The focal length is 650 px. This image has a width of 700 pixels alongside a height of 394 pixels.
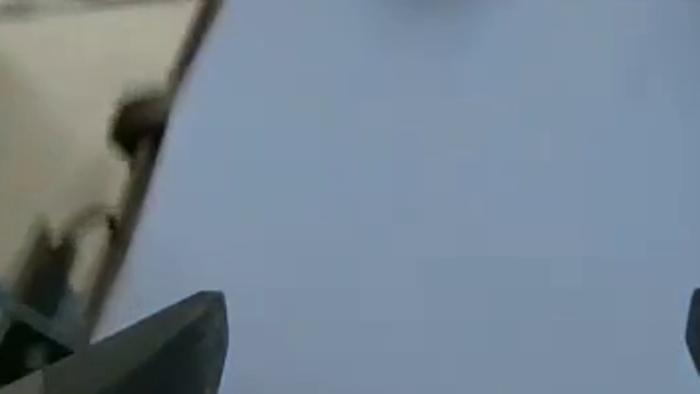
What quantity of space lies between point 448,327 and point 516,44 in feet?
0.48

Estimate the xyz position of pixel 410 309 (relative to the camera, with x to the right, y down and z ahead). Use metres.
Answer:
(0.023, 0.042, 0.241)

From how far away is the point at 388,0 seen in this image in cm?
34.9

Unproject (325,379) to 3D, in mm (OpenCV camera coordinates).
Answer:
(-9, 66, 235)

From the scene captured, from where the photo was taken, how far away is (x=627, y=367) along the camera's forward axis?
206 mm

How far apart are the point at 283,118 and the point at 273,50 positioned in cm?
5.2

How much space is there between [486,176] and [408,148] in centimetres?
3.9

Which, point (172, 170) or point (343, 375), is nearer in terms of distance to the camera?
point (343, 375)

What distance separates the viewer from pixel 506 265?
240 mm

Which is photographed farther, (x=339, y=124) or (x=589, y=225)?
(x=339, y=124)

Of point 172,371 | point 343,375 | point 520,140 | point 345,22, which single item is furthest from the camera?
point 345,22

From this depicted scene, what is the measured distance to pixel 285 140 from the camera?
12.21 inches

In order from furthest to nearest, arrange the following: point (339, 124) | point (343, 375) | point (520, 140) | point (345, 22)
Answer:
point (345, 22) → point (339, 124) → point (520, 140) → point (343, 375)

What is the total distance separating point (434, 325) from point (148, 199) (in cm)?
15.6

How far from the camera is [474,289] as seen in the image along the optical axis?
0.24 metres

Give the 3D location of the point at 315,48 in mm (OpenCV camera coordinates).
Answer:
(-18, -78, 343)

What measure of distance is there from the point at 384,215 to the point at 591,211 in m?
0.08

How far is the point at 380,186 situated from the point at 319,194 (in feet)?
0.09

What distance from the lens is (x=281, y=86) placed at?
33.3 cm

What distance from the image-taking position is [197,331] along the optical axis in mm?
94

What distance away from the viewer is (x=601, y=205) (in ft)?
0.80

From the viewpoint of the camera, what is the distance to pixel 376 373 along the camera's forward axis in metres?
0.23
